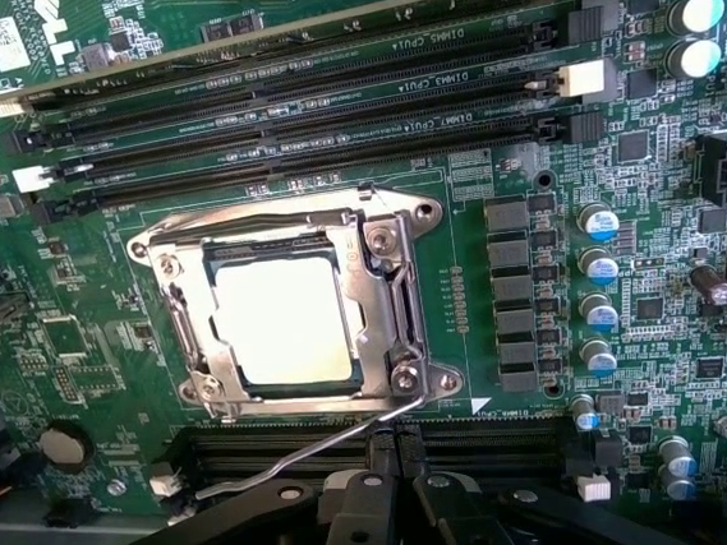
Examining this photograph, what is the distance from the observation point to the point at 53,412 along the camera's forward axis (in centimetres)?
20.3

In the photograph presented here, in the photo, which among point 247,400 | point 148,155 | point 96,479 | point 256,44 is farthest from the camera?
point 96,479

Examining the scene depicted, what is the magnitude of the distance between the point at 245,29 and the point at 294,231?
56mm

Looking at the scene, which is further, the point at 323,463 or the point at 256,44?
the point at 323,463

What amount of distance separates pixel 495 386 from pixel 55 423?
17.7cm

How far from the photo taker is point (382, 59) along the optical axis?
0.13 meters

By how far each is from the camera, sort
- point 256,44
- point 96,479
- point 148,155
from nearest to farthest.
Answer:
point 256,44 → point 148,155 → point 96,479

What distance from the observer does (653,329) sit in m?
0.15

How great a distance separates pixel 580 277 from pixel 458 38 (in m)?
0.07

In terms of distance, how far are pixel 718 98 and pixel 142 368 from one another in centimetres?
19.6

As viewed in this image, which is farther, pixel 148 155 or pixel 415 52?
pixel 148 155

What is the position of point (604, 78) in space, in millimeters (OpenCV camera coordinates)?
(55, -44, 117)

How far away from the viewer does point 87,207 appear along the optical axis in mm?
153

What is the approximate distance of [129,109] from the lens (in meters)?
0.15

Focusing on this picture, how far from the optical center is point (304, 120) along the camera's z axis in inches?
5.46

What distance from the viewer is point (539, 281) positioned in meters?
0.15

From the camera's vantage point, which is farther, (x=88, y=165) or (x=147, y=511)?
(x=147, y=511)

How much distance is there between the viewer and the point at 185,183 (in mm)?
151

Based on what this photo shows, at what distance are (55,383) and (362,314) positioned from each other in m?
0.14

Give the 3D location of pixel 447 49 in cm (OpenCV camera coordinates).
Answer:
(2.1, -5.6, 12.7)

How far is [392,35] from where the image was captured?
0.13 metres

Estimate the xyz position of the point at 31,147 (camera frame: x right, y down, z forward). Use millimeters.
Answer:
(-95, -36, 141)

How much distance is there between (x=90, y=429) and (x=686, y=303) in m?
0.22
